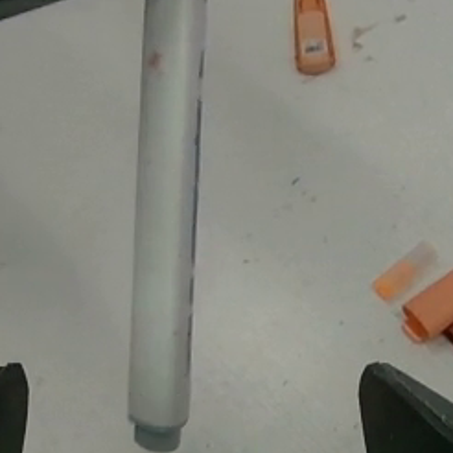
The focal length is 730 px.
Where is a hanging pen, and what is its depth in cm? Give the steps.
Location: (170, 174)
Opposite edges: (137, 184), (198, 187)
Apparent span = √((198 - 137)² + (187 - 184)²) = 61 px
Real span ≈ 1.2 cm
Distance from the camera = focal length · real span / apparent span = 730 · 1.2 / 61 = 14.4 cm
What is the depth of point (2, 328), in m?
0.46
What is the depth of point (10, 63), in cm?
57.9
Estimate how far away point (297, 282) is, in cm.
42.8
